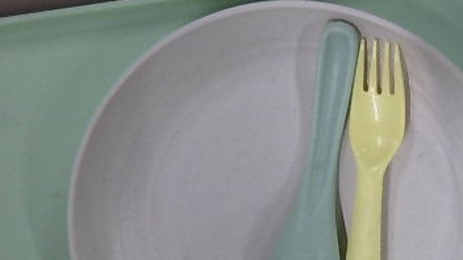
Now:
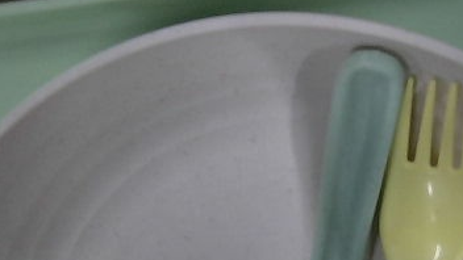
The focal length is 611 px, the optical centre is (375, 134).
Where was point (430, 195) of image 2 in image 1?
[377, 111]
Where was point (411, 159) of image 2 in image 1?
[365, 89]
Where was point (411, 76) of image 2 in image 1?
[362, 38]
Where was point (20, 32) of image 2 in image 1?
[135, 16]
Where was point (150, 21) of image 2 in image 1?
[211, 9]
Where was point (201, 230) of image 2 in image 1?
[241, 135]
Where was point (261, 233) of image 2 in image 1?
[277, 136]
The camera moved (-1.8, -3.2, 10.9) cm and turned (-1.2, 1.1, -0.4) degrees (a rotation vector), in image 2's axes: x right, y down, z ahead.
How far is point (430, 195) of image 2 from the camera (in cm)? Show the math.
In image 1: (377, 111)
Lens distortion: small
Without the rotation = (377, 111) rotated by (1.2, -1.1, 0.4) degrees = (365, 98)
Shift in y = 98 - 195 = -97 px
Pixels from centre = 98 - 134 = -36 px
Depth = (focal length * move down - pixels from centre * move ahead) / shift = (611 * (-3.2) - (-36) * 10.9) / (-97) = (-1955.2 - (-392.4)) / (-97) = -1562.8 / (-97) = 16.1 cm
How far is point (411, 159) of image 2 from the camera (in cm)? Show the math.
In image 1: (365, 89)
Lens distortion: small
Without the rotation = (365, 89) rotated by (1.2, -1.1, 0.4) degrees = (354, 76)
Shift in y = 76 - 159 = -83 px
Pixels from centre = 76 - 134 = -58 px
Depth = (focal length * move down - pixels from centre * move ahead) / shift = (611 * (-3.2) - (-58) * 10.9) / (-83) = (-1955.2 - (-632.2)) / (-83) = -1323 / (-83) = 15.9 cm
